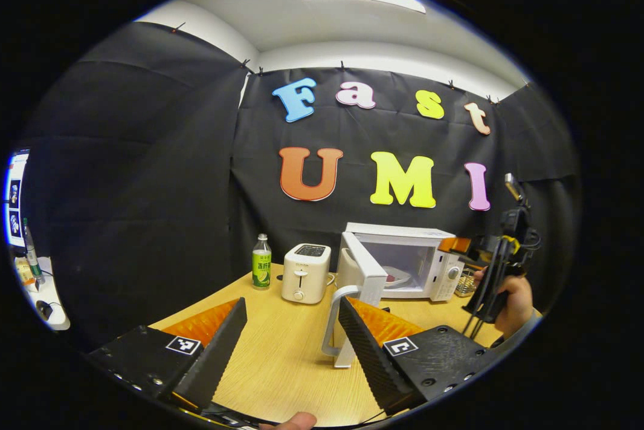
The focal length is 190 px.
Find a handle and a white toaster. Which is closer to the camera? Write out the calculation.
Handle: pixel (327, 350), depth ≈ 23.4 cm
White toaster: pixel (308, 258), depth ≈ 49.8 cm
Compare the depths: 23.4 < 49.8
Answer: handle
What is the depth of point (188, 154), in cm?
69.6
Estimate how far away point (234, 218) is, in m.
0.94
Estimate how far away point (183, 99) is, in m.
0.60
